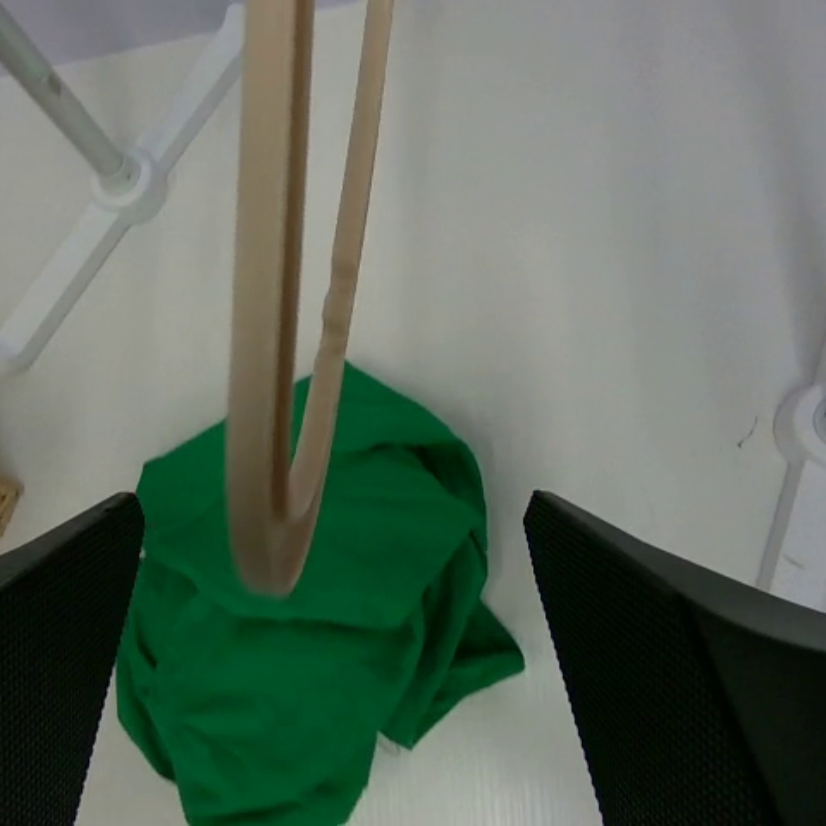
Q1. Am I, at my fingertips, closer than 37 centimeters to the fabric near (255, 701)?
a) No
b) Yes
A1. b)

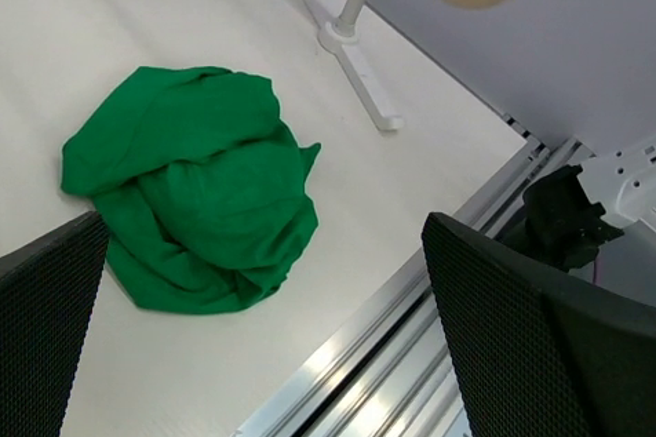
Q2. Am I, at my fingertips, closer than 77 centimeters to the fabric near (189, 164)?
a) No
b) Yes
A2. b)

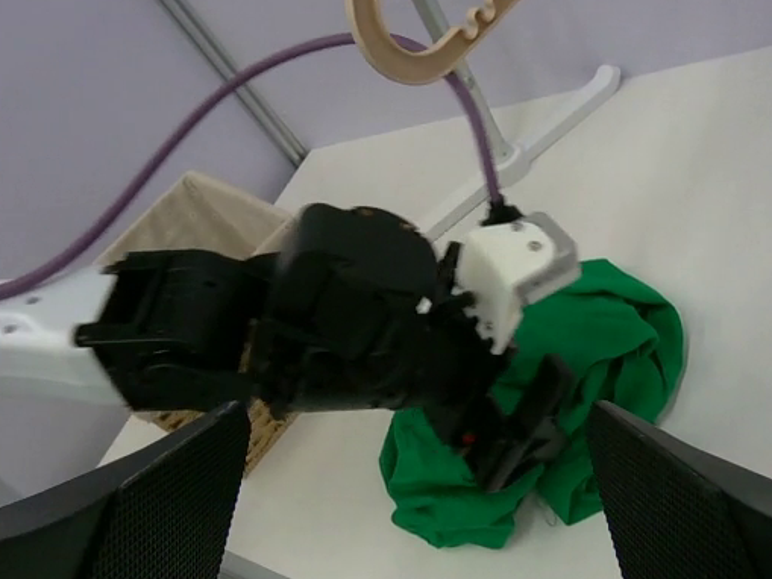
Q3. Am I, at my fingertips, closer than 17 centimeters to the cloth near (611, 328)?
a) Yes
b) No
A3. b)

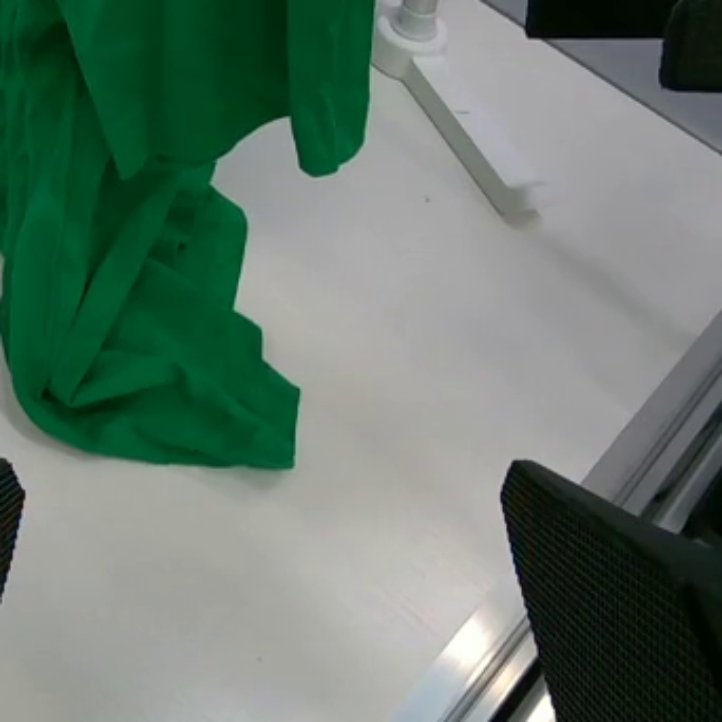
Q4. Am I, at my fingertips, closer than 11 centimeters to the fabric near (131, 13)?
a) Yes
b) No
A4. b)

